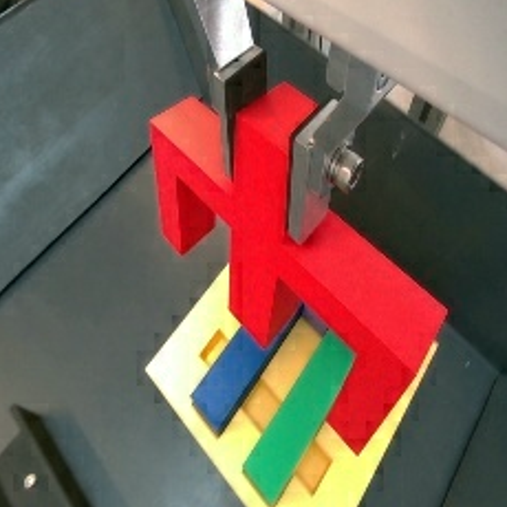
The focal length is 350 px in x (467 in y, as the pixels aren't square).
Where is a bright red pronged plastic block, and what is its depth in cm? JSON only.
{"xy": [386, 318], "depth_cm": 13.1}
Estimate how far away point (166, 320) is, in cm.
45.3
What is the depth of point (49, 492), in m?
0.375
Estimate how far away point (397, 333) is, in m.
0.128
